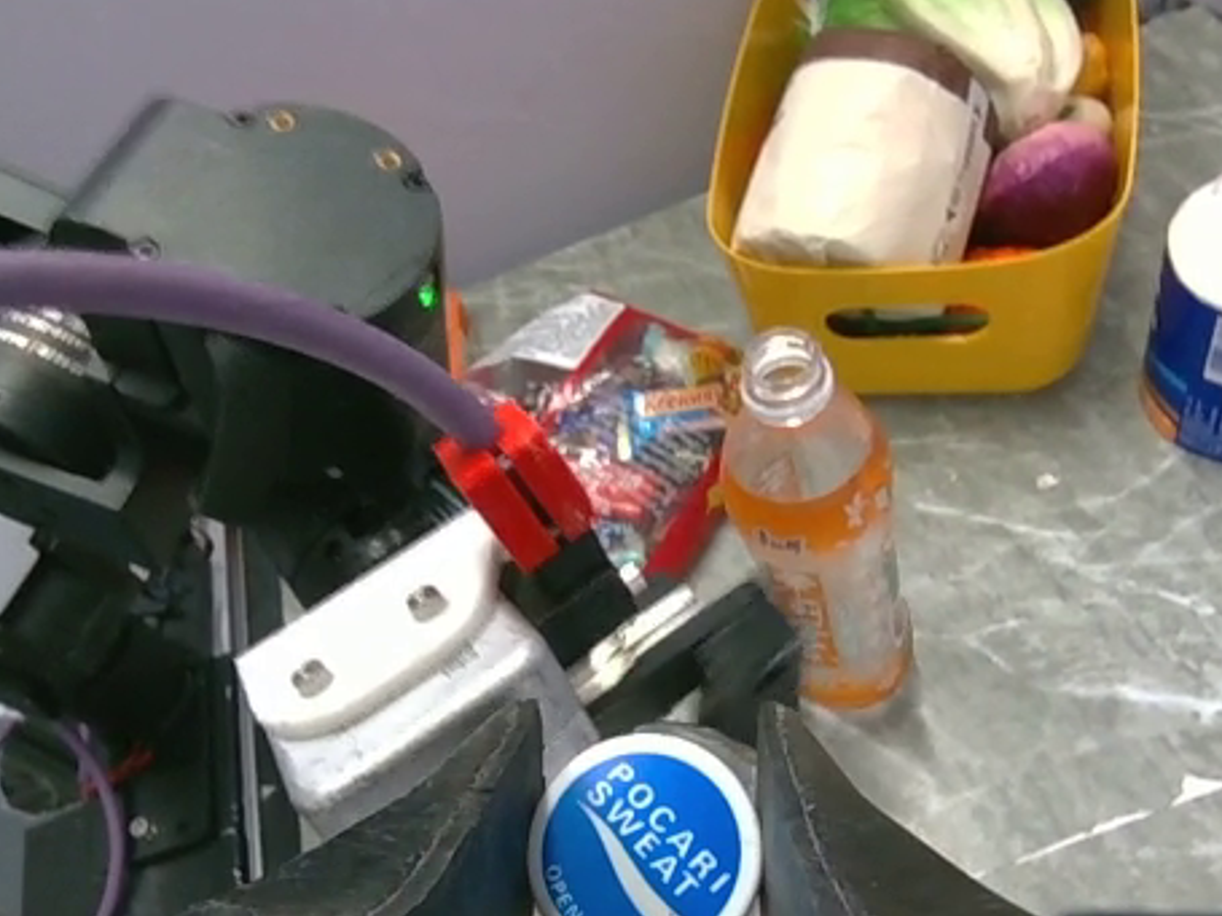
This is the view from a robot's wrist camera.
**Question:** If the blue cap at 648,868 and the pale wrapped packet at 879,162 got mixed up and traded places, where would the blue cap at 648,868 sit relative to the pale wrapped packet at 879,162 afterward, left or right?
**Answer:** right

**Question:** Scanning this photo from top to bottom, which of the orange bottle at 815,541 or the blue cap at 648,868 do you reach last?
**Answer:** the blue cap

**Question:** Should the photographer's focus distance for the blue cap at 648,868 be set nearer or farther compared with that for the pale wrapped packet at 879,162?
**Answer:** nearer

